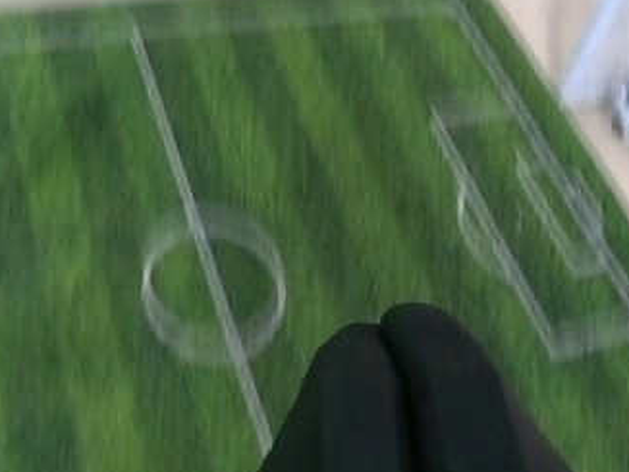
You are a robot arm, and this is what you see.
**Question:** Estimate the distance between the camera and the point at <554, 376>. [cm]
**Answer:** 18.0 centimetres.

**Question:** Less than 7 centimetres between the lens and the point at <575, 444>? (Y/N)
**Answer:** N.

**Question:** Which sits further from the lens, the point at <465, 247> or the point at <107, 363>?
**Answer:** The point at <465, 247>.

